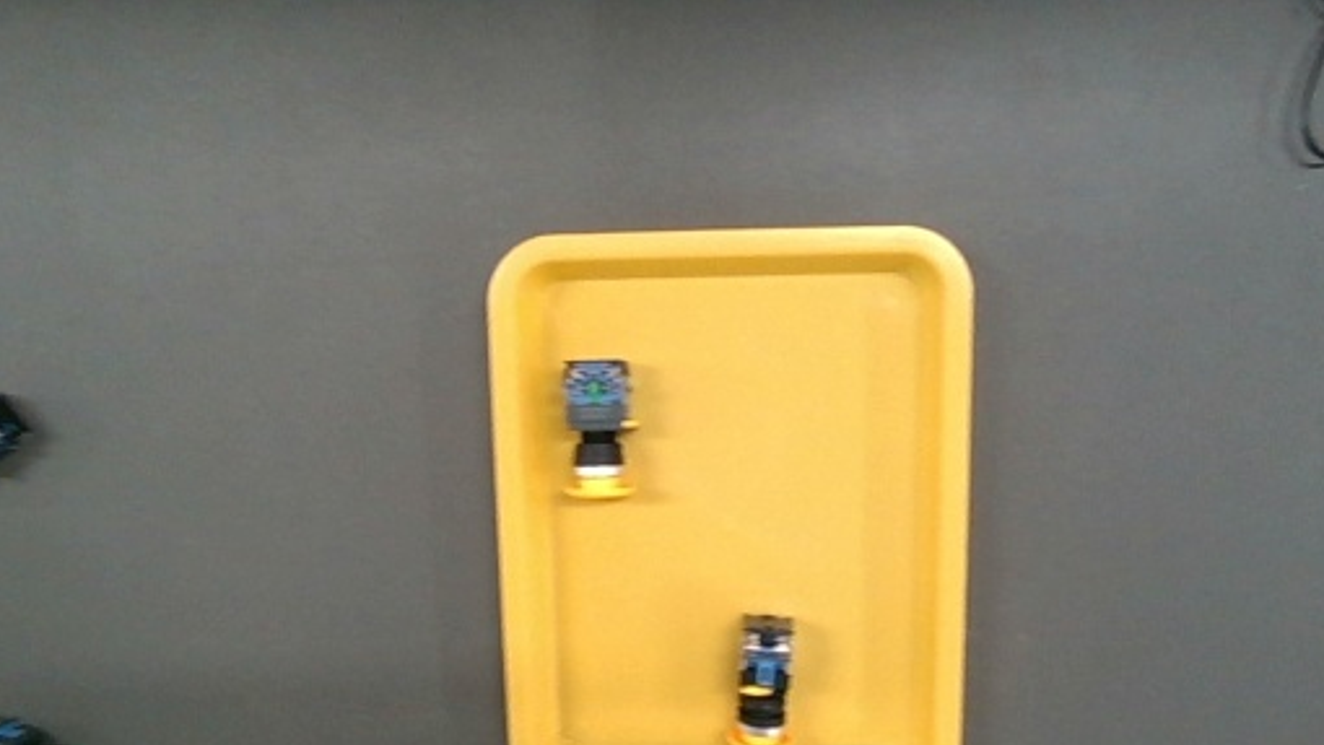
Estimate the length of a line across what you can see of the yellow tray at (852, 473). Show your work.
Actual size ≈ 26.8 cm
Edge pixels: (497, 519), (969, 519)
Size in pixels = 969 - 497 = 472 px
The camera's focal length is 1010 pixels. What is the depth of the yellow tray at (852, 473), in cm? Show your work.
Depth = focal length * actual size / size in pixels = 1010 * 26.8 / 472 = 57.3 cm
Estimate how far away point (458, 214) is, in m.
0.587
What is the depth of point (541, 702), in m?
0.612
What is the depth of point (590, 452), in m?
0.565
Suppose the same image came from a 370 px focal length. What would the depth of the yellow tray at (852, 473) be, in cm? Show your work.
Depth = focal length * actual size / size in pixels = 370 * 26.8 / 472 = 21.0 cm
